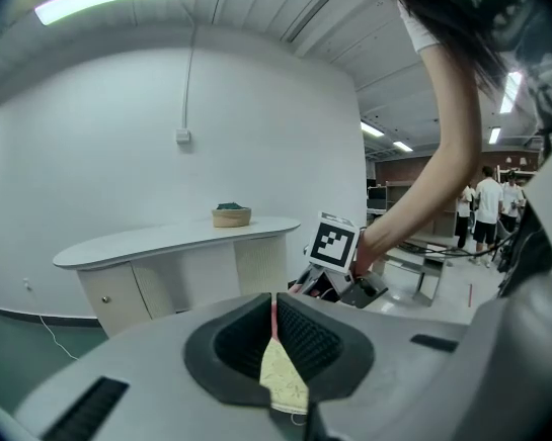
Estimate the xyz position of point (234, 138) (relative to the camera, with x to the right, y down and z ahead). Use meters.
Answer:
(-0.302, -0.607, 1.009)

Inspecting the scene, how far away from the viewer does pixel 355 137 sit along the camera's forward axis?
5.272 ft

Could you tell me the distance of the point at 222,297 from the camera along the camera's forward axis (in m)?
1.11

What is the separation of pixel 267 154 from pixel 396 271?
7.506 feet

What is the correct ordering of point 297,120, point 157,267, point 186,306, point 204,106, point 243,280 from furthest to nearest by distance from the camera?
point 297,120 → point 186,306 → point 204,106 → point 243,280 → point 157,267

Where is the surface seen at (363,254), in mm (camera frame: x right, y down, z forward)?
(138, 54, 222)

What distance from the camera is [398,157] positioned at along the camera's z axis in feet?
14.76

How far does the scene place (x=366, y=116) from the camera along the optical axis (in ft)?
9.21

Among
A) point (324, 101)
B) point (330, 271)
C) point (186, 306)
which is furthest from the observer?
point (324, 101)

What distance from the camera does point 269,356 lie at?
377mm

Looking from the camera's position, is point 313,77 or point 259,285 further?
point 313,77

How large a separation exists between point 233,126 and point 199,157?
345mm

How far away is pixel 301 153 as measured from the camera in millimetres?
1275

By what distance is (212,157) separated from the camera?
96.2 cm

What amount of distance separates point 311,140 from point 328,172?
36.1 centimetres

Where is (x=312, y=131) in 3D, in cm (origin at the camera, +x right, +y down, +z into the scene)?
(35.2, -84.2, 130.6)

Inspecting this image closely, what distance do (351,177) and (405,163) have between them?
194.38 inches

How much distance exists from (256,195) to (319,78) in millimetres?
1544

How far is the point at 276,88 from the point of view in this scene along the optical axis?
3.577ft

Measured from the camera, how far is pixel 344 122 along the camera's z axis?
4.940 ft

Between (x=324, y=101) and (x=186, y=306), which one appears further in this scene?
(x=324, y=101)

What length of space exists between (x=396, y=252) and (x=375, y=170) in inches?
158.21

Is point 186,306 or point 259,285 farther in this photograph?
point 186,306
